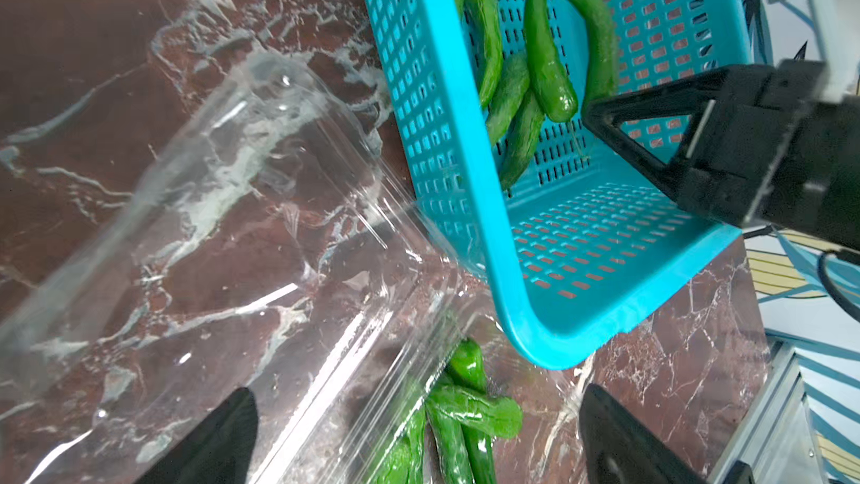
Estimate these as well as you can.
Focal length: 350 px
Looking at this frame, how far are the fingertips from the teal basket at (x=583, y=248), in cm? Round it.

The fingertips are 15 cm from the teal basket at (x=583, y=248).

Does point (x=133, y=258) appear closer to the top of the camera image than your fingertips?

Yes.

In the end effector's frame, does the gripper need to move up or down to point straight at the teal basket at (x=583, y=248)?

In the tool frame, the vertical direction toward the teal basket at (x=583, y=248) is down.

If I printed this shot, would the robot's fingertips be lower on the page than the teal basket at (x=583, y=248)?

Yes.

